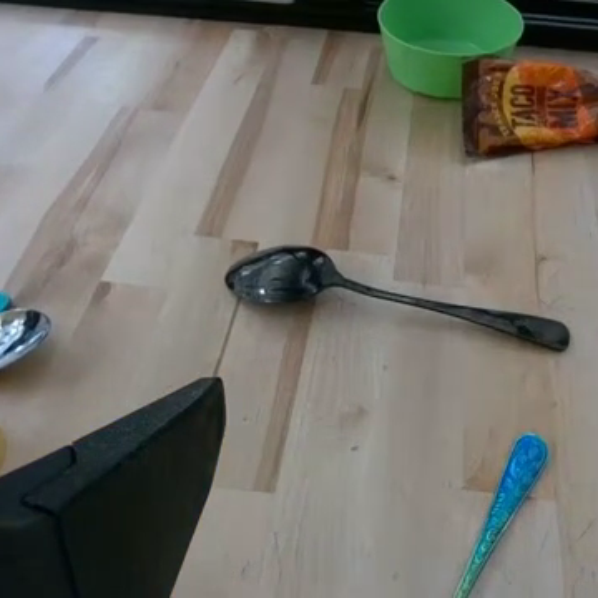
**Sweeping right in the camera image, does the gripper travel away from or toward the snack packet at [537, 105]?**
toward

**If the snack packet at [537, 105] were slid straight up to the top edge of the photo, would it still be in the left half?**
no

